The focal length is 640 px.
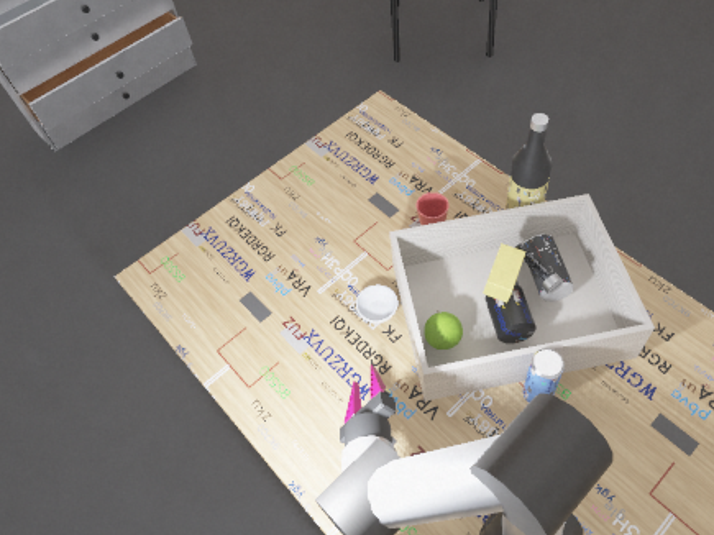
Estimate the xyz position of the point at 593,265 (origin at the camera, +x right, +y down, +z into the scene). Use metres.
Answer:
(0.474, -0.005, 1.259)

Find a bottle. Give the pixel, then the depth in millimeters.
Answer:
(530, 168), 1177 millimeters

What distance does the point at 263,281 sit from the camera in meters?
1.346

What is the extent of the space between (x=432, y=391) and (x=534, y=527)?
0.500m

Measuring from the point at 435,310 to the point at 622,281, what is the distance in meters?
0.352

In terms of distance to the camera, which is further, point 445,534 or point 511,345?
point 511,345

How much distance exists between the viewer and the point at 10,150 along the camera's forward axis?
2.526 meters

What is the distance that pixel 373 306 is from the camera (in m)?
1.282

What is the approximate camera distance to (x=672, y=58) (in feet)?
8.008

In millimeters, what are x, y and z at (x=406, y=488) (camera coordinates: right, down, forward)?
(58, 256, 758)

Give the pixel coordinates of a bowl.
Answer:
[376,304]

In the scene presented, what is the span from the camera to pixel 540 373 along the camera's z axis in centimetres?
103.5

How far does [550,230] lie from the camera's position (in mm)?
1302

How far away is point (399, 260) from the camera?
1196 millimetres

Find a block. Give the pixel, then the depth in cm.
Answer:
(504, 273), 113.5 cm

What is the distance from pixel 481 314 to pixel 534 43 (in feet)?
5.707

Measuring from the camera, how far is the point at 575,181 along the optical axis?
216.2 cm

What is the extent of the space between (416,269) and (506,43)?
165.5 cm

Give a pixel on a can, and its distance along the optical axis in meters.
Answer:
(550,265), 1.215 meters
